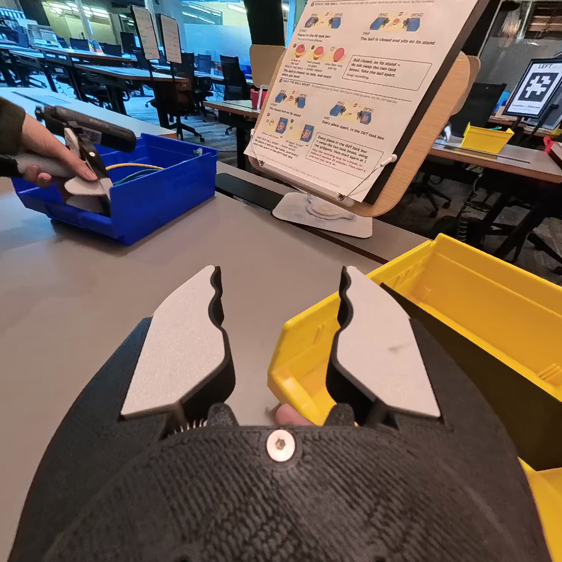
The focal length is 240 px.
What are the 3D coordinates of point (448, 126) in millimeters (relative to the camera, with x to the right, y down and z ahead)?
(1018, -941, 1434)

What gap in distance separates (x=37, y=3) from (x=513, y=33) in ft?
26.763

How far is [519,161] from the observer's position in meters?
1.228

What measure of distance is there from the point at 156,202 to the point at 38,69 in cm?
607.3

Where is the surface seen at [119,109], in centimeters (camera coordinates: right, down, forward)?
(-223.7, -238.3, 327.3)

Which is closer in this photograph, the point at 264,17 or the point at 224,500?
the point at 224,500

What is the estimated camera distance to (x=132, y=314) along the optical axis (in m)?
0.297

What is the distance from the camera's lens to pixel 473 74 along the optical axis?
768 mm

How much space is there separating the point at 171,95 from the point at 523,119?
3.766m

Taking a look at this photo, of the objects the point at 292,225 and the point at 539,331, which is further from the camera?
the point at 292,225

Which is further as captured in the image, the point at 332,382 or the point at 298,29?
the point at 298,29

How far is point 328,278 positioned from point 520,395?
248 millimetres

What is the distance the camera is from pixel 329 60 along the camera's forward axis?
1.323ft

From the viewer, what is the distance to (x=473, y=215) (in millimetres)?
2530

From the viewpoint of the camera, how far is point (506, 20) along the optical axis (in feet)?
13.381

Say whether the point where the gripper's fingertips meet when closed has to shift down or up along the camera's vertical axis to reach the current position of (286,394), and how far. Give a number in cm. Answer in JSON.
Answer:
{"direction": "down", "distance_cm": 10.1}

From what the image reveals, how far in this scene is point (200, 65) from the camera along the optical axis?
4.946 m

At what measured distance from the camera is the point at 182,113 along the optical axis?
3.218 metres

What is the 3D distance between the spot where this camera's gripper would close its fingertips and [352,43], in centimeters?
46.0

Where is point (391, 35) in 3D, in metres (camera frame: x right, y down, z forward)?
(0.165, -0.366, 0.352)

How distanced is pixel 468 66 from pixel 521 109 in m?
2.220

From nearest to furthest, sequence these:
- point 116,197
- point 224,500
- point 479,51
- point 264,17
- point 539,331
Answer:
point 224,500
point 539,331
point 116,197
point 479,51
point 264,17

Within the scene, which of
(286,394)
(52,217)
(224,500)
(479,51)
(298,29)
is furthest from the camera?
(479,51)

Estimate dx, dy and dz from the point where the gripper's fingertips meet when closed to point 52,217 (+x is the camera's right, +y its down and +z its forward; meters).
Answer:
(-0.389, -0.100, 0.257)

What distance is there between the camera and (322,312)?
205 mm

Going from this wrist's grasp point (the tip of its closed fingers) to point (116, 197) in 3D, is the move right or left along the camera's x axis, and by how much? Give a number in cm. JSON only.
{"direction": "left", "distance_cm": 23.1}

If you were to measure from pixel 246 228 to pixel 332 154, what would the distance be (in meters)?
0.208
